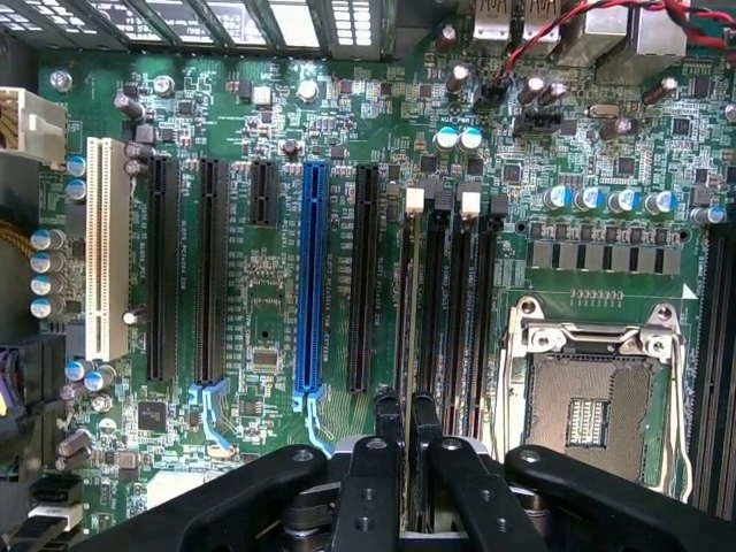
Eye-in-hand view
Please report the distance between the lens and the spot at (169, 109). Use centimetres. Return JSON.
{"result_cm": 18.3}
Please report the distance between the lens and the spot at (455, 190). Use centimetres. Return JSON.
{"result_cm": 18.3}
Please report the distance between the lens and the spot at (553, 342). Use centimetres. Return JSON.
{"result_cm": 18.1}
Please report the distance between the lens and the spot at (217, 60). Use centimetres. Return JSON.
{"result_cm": 18.2}
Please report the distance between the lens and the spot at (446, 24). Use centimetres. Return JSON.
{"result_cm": 17.7}
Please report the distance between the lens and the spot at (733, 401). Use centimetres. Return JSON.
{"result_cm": 18.4}
